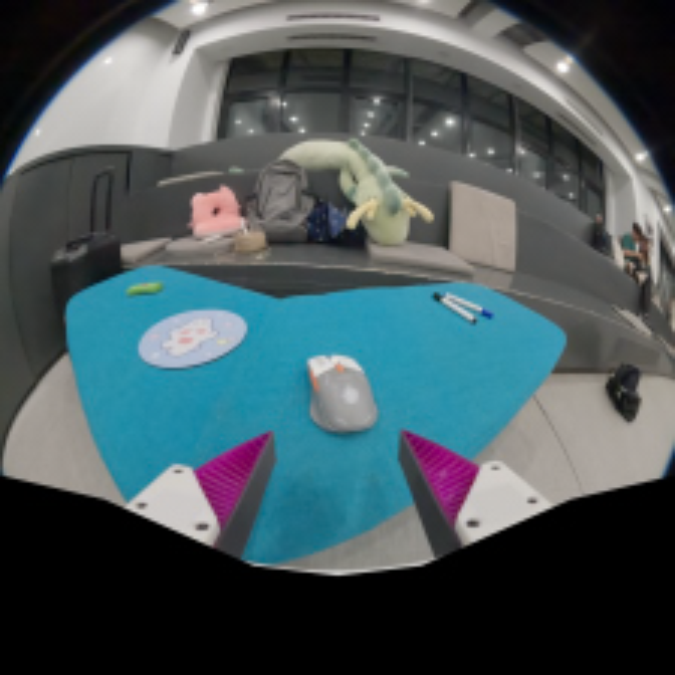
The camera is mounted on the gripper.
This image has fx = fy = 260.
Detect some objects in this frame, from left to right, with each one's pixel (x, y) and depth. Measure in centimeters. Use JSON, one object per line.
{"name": "beige cushion", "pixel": [137, 251], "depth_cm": 99.7}
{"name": "round blue mouse pad", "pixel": [182, 339], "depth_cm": 38.7}
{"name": "pink plush pillow", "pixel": [218, 212], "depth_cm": 123.5}
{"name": "gray backpack", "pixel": [281, 203], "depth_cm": 114.8}
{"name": "dark blue bag", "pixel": [317, 221], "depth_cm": 120.8}
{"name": "gray computer mouse", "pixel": [342, 402], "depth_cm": 25.7}
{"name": "green dragon plush toy", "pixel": [384, 209], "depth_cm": 101.7}
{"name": "beige cushion", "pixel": [399, 254], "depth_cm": 100.7}
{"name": "beige cushion", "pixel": [483, 230], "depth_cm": 124.9}

